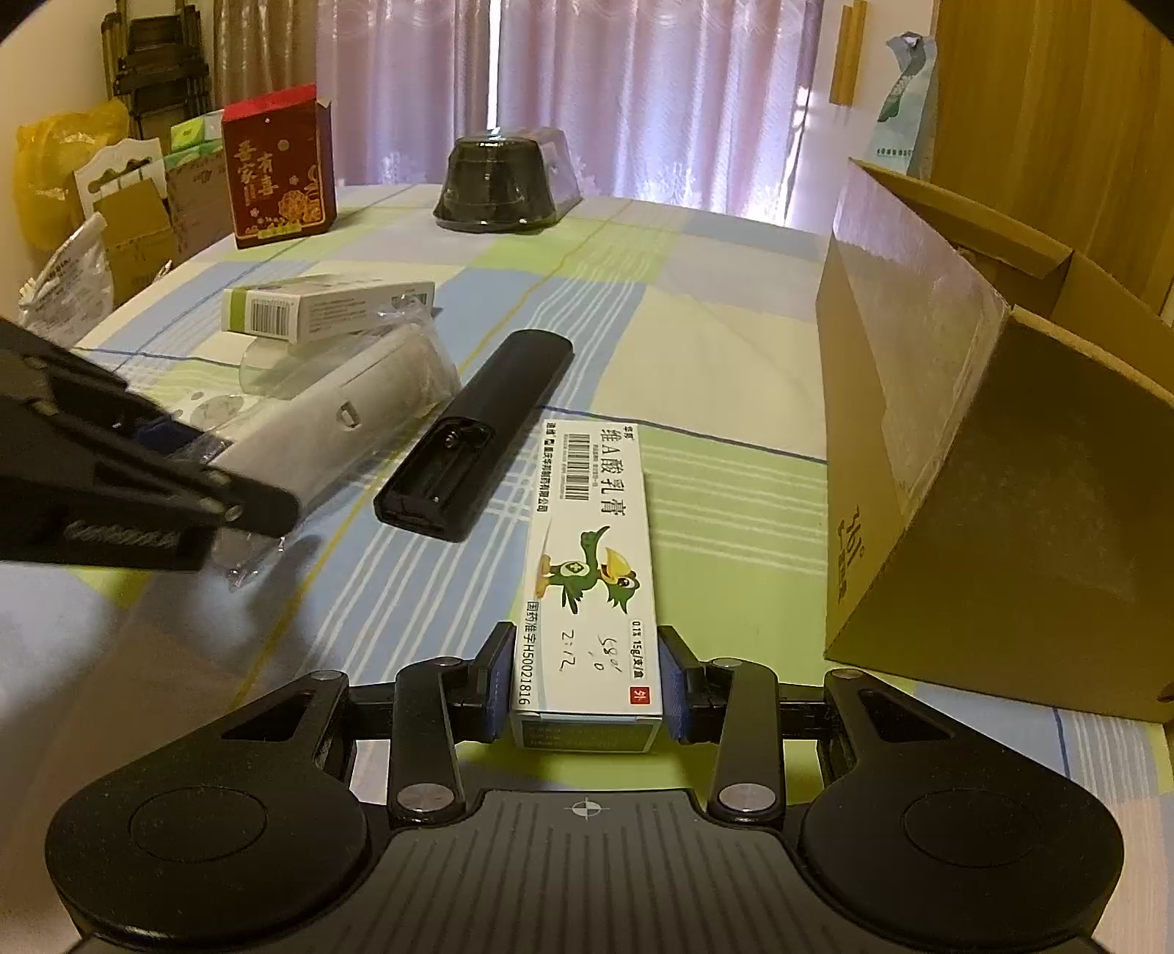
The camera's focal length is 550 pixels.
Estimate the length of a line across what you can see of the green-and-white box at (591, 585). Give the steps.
True size ≈ 3.3 cm
Edge pixels: (524, 582), (653, 588)
Size in pixels = √((653 − 524)² + (588 − 582)²) = 129 px
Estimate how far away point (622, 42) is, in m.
1.01
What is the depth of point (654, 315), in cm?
34.8
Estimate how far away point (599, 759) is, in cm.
14.3
